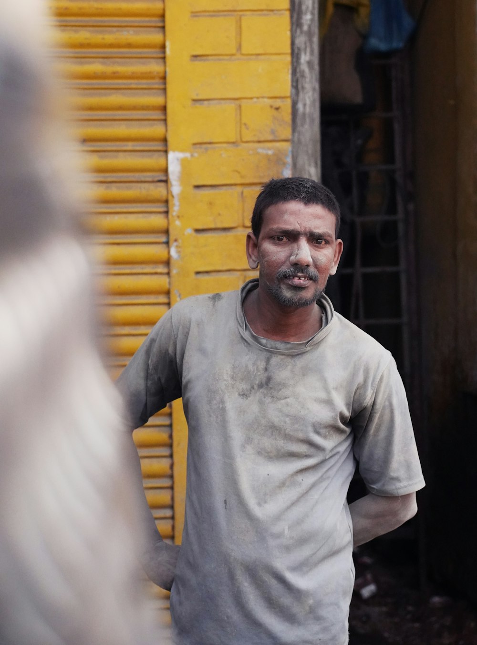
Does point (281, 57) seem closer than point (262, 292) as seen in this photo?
No

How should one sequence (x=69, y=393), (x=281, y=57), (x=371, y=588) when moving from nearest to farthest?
(x=69, y=393), (x=281, y=57), (x=371, y=588)

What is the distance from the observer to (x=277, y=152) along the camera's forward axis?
318 centimetres

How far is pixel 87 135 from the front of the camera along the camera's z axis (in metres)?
3.16

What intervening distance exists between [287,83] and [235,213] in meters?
0.67

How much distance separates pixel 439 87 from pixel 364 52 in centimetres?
60

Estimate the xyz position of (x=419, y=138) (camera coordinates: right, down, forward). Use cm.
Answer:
(133, -136, 485)

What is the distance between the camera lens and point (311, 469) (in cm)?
176

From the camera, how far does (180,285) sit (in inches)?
126

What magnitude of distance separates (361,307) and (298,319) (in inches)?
120

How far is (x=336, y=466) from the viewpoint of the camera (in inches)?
71.9

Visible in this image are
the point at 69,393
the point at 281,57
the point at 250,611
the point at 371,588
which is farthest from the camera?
the point at 371,588

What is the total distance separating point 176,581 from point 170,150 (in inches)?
81.3

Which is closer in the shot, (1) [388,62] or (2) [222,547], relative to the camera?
(2) [222,547]

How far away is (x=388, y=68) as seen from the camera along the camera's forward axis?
195 inches

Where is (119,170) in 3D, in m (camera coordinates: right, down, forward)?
(-0.58, -0.74, 3.21)

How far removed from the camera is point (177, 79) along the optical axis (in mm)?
3182

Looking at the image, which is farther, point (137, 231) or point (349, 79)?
point (349, 79)

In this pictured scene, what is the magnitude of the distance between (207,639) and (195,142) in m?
2.25

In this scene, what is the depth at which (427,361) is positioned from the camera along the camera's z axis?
4.78 metres

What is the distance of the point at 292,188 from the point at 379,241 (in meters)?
3.13

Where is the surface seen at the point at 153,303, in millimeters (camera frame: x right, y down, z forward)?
(-419, -92, 3234)

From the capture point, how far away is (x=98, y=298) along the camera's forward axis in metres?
0.38
